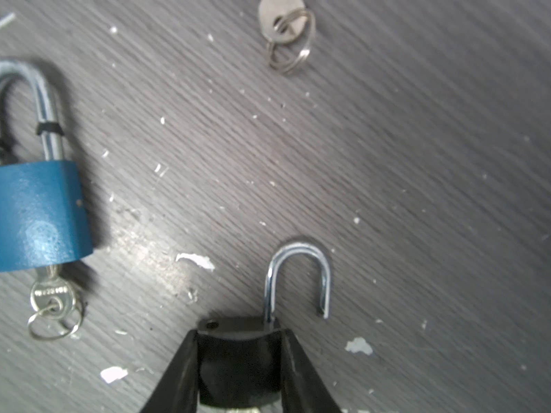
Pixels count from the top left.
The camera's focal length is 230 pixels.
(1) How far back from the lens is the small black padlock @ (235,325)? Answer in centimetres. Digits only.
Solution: 8.8
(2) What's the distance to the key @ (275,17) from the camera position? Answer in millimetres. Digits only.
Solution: 81
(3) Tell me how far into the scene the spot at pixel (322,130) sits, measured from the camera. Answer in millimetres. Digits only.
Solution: 93
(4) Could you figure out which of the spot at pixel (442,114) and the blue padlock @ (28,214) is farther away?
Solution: spot at pixel (442,114)
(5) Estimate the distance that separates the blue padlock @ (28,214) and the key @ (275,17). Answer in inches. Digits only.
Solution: 4.2
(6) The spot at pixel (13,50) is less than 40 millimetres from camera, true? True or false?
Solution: False.
